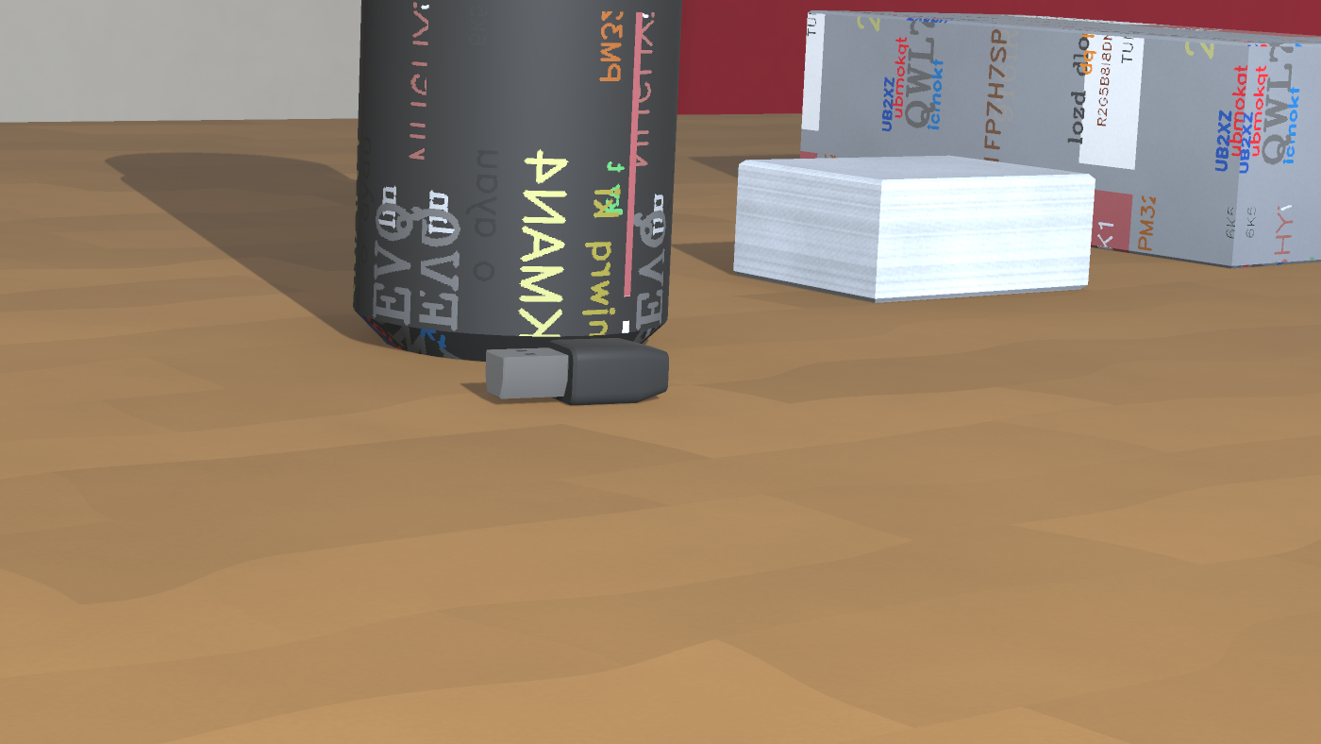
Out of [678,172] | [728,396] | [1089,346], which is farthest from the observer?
[678,172]

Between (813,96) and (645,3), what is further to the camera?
(813,96)

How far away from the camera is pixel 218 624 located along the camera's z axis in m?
0.31

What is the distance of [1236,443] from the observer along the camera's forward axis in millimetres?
453

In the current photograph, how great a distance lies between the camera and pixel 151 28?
145.12 inches

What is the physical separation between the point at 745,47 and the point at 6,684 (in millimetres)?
3985

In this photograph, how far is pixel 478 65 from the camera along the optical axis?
0.49 meters

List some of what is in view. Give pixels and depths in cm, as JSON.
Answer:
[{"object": "block", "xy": [912, 227], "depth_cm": 61.0}]

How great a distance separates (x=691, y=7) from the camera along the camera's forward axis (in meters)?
4.31

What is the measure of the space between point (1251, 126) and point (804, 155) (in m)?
0.16

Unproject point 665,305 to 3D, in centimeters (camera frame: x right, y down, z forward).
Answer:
(0.1, -1.3, 51.9)

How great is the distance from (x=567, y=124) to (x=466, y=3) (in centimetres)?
2.8

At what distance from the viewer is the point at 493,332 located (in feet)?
1.62

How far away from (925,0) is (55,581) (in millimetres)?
3690

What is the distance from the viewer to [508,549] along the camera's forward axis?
1.156 ft

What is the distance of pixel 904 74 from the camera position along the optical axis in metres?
0.79

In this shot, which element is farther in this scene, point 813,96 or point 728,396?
point 813,96

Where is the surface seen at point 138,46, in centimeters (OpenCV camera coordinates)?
(-70.9, -44.1, 367.6)
